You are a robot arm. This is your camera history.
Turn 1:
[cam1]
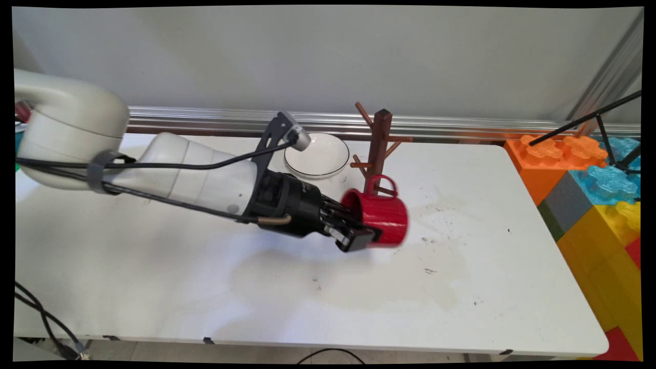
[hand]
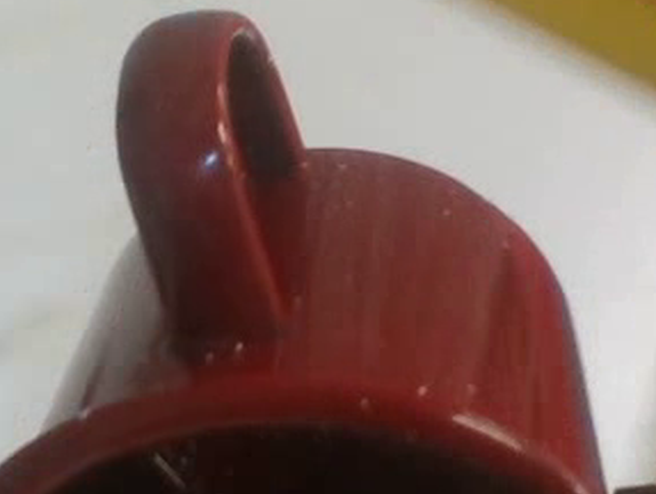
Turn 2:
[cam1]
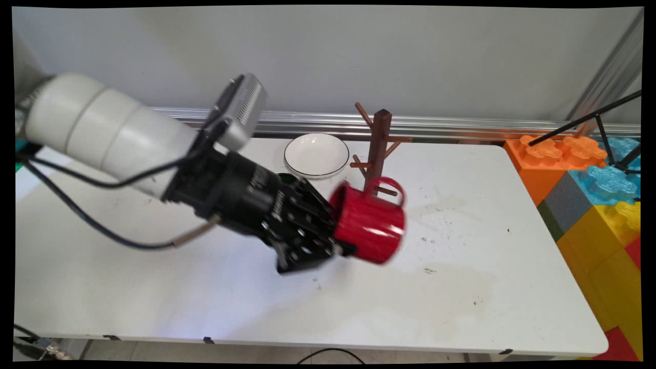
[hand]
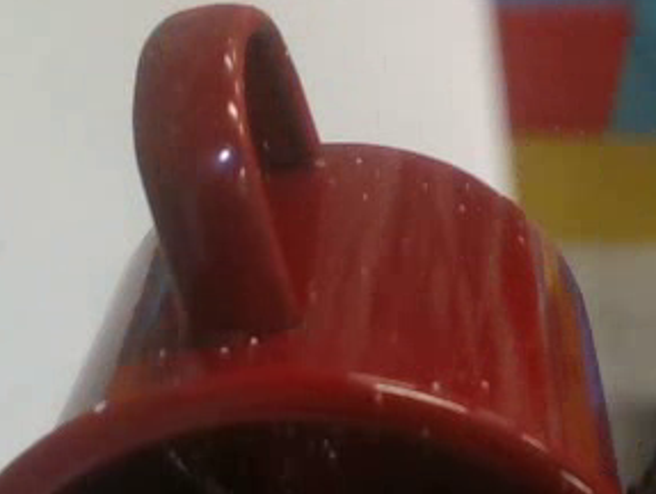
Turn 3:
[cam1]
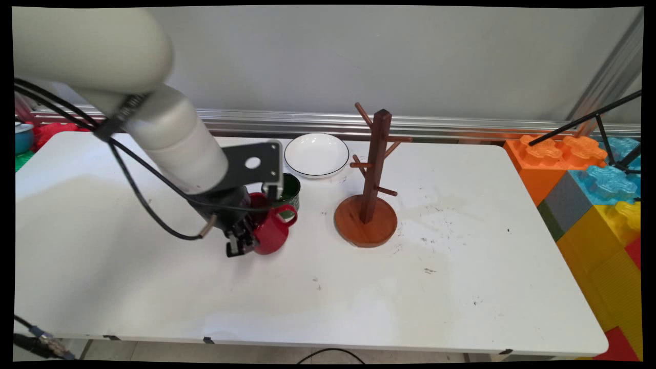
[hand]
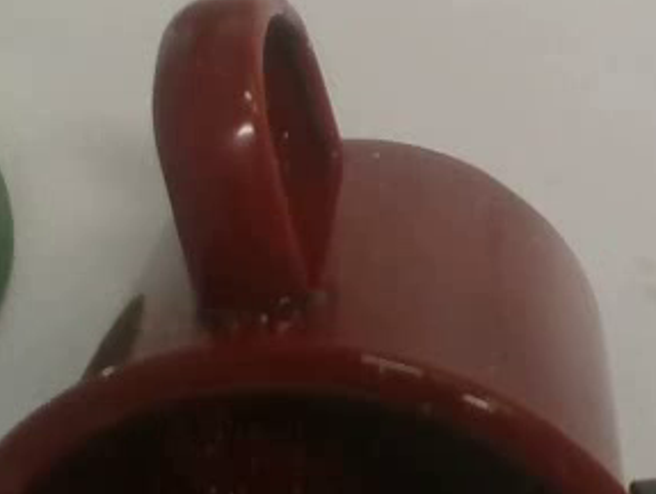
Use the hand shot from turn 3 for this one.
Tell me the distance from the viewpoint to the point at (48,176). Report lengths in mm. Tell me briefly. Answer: Maybe 327 mm.
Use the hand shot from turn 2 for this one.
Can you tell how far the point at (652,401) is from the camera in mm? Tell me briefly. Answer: Depth: 1206 mm.
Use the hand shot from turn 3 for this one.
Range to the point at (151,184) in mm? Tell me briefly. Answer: Depth: 324 mm.
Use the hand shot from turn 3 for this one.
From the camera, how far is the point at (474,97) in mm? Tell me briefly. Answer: That's 312 mm.
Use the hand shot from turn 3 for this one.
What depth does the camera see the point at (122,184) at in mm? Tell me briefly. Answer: It's roughly 325 mm from the lens.
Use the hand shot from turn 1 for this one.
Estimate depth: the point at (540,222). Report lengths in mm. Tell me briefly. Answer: I'd estimate 593 mm.
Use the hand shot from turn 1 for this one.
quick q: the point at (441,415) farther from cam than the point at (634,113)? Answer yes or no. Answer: No
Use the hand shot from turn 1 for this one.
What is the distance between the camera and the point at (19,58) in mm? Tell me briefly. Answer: I'd say 548 mm.
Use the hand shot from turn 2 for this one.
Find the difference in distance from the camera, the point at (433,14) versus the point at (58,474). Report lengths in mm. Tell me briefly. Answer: About 569 mm further away.
